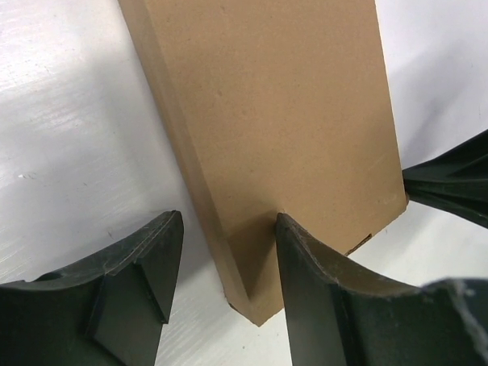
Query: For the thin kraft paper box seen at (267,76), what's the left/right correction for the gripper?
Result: 0.7 in right
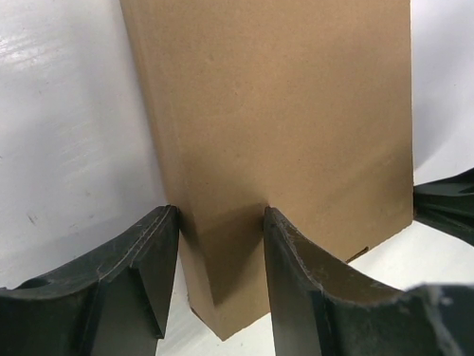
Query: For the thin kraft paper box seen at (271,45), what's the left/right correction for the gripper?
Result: 0.8 in right
